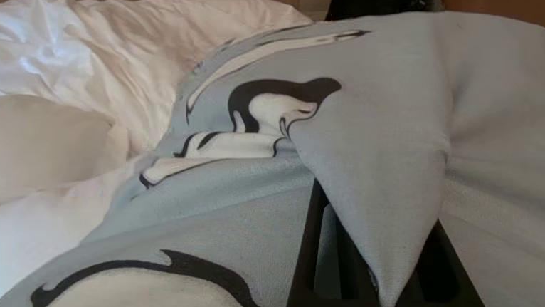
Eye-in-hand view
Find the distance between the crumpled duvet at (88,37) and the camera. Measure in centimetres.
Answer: 110.2 centimetres.
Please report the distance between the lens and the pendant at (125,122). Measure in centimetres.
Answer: I don't see a pendant.
